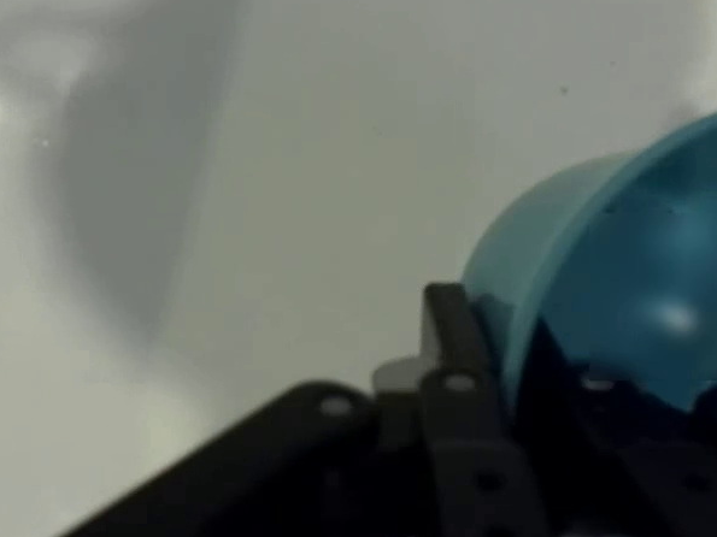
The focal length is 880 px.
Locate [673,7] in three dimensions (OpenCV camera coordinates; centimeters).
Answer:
(10.2, -8.5, 29.1)

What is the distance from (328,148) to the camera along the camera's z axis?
287mm

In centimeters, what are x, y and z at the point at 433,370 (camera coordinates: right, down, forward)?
(1.1, 1.5, 13.2)

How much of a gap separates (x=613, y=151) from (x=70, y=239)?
18.1cm

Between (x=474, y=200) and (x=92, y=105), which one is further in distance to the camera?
(x=474, y=200)

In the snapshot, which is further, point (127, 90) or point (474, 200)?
point (474, 200)

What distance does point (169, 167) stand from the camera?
282mm

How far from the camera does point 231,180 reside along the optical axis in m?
0.285

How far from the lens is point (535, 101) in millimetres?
292

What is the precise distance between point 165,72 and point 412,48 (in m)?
0.080

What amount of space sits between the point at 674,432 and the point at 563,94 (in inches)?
7.74

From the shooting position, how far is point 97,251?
11.17 inches

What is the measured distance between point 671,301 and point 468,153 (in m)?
0.103

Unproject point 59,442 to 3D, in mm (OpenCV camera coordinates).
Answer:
(-100, 58, 293)

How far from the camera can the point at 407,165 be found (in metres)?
0.292

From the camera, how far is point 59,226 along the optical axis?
0.922ft

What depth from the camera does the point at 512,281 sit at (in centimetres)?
14.8

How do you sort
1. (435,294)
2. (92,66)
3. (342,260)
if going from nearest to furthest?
(435,294)
(92,66)
(342,260)

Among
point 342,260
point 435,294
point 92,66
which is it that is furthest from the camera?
point 342,260

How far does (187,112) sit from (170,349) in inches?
3.09

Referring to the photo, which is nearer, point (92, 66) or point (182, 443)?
point (92, 66)

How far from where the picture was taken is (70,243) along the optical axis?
282mm

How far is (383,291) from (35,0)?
145mm
